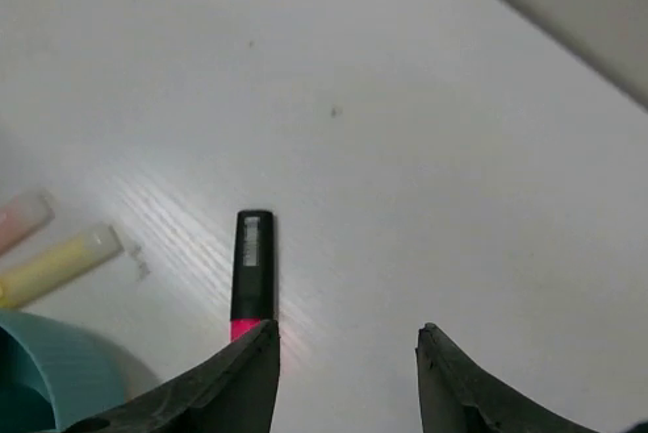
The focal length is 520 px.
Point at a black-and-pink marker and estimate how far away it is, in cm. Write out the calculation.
Pixel: (250, 274)
Opposite edges: (233, 275), (275, 275)
Size in pixels = 275 - 233 = 42 px
Physical size ≈ 2.7 cm
Depth = focal length · physical size / size in pixels = 520 · 2.7 / 42 = 33.4 cm
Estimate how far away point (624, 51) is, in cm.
33.5
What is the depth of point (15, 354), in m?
0.311
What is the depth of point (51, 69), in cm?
37.1
